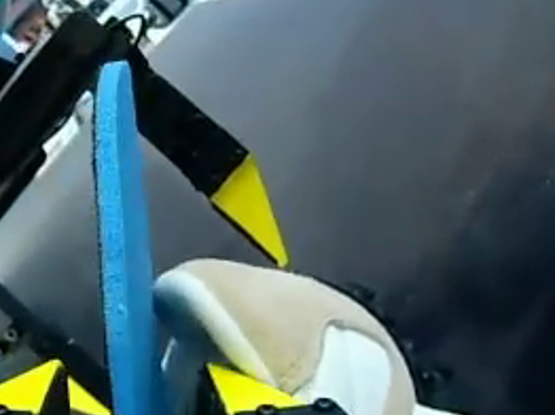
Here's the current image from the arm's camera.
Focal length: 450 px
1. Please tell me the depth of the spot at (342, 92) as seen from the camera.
34.9 cm
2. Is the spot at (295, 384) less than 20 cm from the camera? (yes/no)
yes
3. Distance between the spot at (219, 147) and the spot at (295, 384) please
7.7 cm
